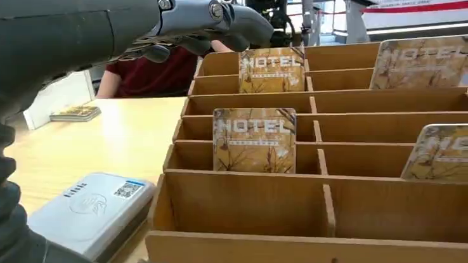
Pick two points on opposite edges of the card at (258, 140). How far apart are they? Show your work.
Physical size ≈ 5.3 cm
Edge pixels: (213, 140), (295, 140)
Size in the image = 295 − 213 = 82 px
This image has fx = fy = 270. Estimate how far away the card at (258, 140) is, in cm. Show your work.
Distance = focal length × physical size / size in the image = 270 × 5.3 / 82 = 17.5 cm
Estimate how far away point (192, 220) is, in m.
0.18
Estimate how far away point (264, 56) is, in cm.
22.6
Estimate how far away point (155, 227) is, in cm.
15.5
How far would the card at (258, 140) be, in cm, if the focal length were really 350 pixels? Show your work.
Distance = focal length × physical size / size in the image = 350 × 5.3 / 82 = 22.6 cm
